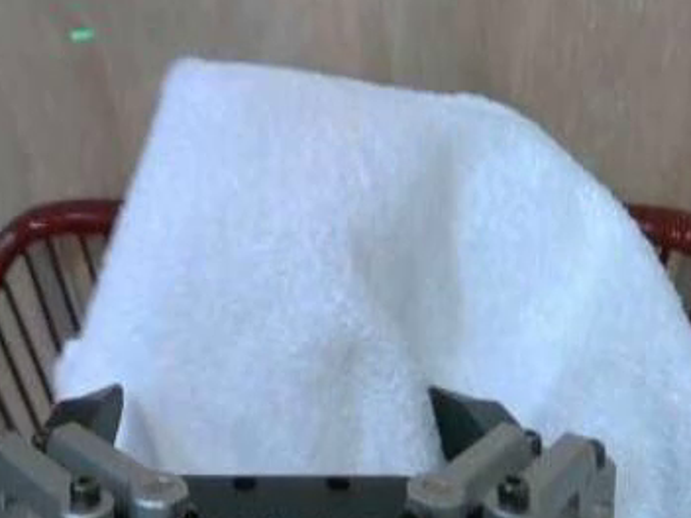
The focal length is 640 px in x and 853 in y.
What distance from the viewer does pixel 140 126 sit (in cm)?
35.4

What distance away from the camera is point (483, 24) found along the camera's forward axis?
34.9 cm

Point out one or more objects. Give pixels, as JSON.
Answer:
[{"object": "towel", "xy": [393, 285]}]

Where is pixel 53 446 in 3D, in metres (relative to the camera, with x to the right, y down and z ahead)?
(-0.069, 0.034, 0.145)

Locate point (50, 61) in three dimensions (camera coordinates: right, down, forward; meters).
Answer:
(-0.162, -0.081, 0.325)

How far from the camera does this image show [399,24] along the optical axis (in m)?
0.342

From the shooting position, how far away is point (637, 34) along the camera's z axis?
0.363 meters

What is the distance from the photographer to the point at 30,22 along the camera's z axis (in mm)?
312

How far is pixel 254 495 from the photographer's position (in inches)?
5.47

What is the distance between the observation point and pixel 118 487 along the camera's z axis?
13.0cm

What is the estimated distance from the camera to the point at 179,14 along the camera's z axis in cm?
32.2
